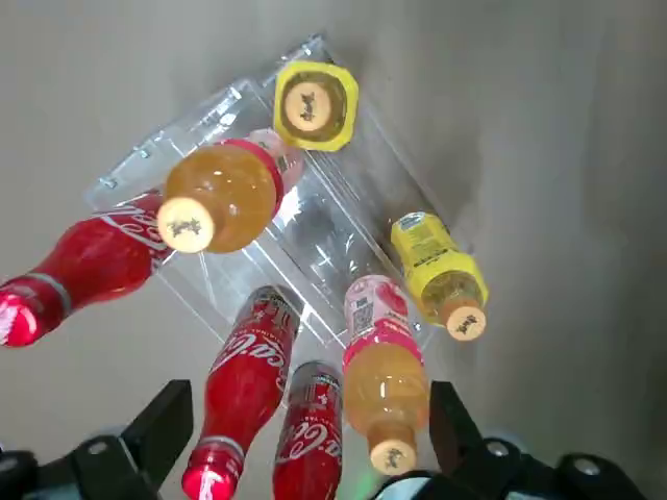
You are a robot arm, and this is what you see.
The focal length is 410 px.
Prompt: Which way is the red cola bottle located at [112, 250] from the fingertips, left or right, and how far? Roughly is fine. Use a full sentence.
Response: To be in line with the red cola bottle located at [112, 250], the fingertips should slide 116 millimetres left.

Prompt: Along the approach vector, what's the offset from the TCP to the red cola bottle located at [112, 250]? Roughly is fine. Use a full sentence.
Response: The forward offset of the red cola bottle located at [112, 250] from the gripper's fingertips along the approach axis is 69 millimetres.

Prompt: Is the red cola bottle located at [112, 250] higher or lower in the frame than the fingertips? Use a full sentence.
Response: The red cola bottle located at [112, 250] is higher in the frame.

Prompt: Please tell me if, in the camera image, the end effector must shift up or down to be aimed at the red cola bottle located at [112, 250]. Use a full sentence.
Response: In the wrist camera image, pointing straight at the red cola bottle located at [112, 250] requires the gripper to move up.

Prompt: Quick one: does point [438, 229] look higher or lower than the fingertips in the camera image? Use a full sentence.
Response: Point [438, 229] is higher in the camera image.

